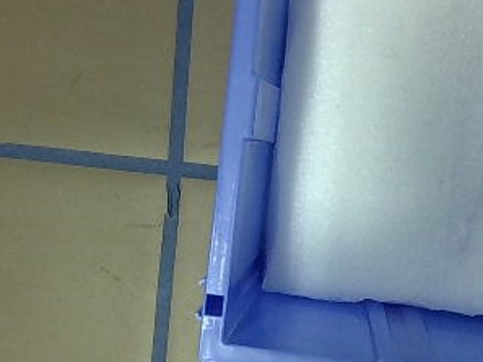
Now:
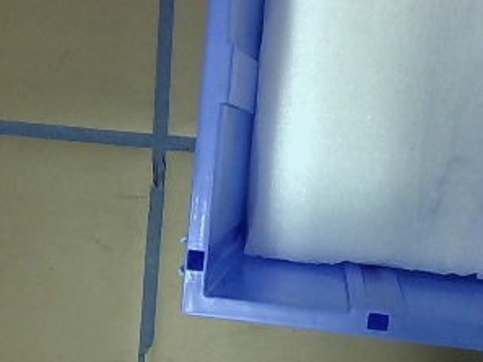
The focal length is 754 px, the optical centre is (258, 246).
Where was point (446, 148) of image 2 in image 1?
[476, 182]
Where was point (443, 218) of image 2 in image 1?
[472, 256]
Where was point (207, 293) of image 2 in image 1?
[226, 340]
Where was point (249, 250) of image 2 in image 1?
[266, 286]
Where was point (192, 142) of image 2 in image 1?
[210, 171]
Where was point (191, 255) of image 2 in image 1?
[209, 299]
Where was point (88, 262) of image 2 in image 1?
[97, 292]
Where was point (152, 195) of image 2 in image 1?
[165, 224]
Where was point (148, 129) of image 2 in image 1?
[163, 155]
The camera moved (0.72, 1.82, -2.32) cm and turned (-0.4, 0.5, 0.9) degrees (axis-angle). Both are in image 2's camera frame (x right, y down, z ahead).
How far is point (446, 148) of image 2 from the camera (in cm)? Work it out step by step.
Same point in image 1: (476, 182)
Lens distortion: small
Corrected for the turn = (476, 182) rotated by (0.4, -0.5, -0.9) degrees = (468, 174)
Parallax in y = 174 - 148 = 26 px
Pixels from centre = 174 - 246 = -72 px
Depth = (focal length * move down - pixels from centre * move ahead) / parallax = (754 * 1.82 - (-72) * (-2.32)) / 26 = (1372.28 - 167.04) / 26 = 1205.24 / 26 = 46.4 cm
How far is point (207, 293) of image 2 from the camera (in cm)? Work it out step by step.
Same point in image 1: (226, 340)
Lens distortion: small
Corrected for the turn = (226, 340) rotated by (0.4, -0.5, -0.9) degrees = (221, 335)
Parallax in y = 335 - 293 = 42 px
Pixels from centre = 335 - 246 = 89 px
Depth = (focal length * move down - pixels from centre * move ahead) / parallax = (754 * 1.82 - 89 * (-2.32)) / 42 = (1372.28 - (-206.48)) / 42 = 1578.76 / 42 = 37.6 cm
